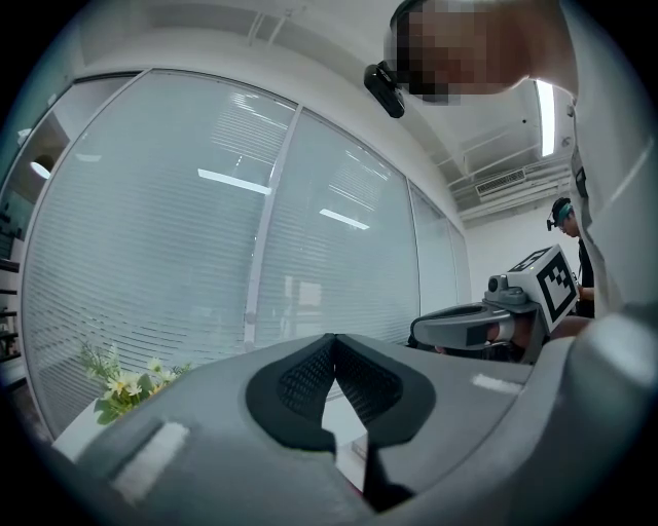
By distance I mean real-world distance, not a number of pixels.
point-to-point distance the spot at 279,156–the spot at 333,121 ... 61.9 cm
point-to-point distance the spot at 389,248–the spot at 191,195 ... 100.3 cm
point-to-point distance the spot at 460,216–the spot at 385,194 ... 265.3 cm
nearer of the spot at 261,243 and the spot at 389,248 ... The spot at 261,243
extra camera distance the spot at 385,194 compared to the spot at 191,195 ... 61.8 cm
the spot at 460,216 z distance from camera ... 248.7 cm
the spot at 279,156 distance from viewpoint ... 60.9 cm
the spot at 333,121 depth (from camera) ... 87.0 cm
